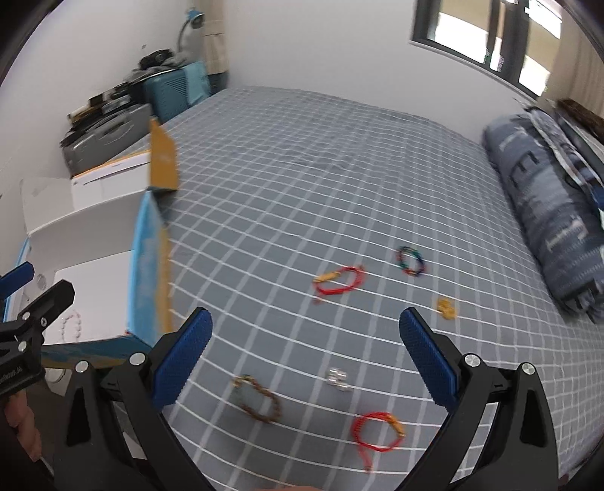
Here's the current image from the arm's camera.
1. Depth estimate for pixel column 447, row 326, please. [meters] Tell me briefly.
About 0.307 metres.
2. What's the z-distance of pixel column 457, row 322 from the camera? [meters] Tell me briefly.
0.312 metres from the camera.
3. Quick one: depth of the grey checked bed at column 321, row 181? [meters] Tell me briefly.
Its depth is about 0.557 metres.
4. From this vantage point, how far off is pixel column 337, row 368? [meters] Tell me briefly.
Estimated at 0.262 metres.
5. Seen from the camera, which is farther off, pixel column 367, row 435 or pixel column 499, row 332? Tell me briefly.
I think pixel column 499, row 332.
